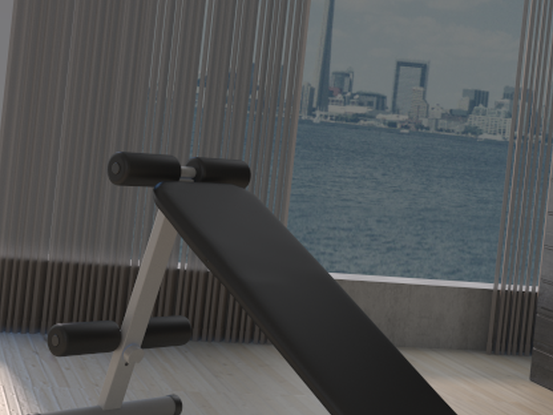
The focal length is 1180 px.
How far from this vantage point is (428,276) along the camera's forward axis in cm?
3373

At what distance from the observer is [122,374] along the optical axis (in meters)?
3.15

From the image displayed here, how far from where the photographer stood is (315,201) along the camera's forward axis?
34.4m

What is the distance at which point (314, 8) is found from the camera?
34148 mm

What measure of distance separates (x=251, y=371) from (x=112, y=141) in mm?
1000

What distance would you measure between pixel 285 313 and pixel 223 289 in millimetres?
1940

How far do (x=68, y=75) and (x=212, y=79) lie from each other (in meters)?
0.54

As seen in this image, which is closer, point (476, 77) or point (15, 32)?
point (15, 32)

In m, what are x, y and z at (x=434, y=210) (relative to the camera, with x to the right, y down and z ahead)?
(4.50, 0.09, 33.64)

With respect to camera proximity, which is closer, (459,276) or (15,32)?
(15,32)

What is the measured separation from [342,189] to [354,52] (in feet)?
13.1

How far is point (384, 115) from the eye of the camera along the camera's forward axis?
33814mm

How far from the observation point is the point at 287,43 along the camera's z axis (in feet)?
14.8

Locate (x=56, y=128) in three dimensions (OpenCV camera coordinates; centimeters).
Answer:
(-80, -29, 432)

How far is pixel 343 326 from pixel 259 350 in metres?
1.82

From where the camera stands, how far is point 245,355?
4360 millimetres

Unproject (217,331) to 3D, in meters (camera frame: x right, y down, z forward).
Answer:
(-0.23, 0.47, 4.56)

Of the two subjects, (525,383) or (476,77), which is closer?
(525,383)

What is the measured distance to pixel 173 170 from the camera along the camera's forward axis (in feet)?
9.63

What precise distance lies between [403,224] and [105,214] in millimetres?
29752

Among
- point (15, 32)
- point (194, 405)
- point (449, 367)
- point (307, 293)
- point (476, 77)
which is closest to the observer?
point (307, 293)

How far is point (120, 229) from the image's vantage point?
4414 mm

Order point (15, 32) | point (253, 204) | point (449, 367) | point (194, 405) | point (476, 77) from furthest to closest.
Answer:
1. point (476, 77)
2. point (449, 367)
3. point (15, 32)
4. point (194, 405)
5. point (253, 204)
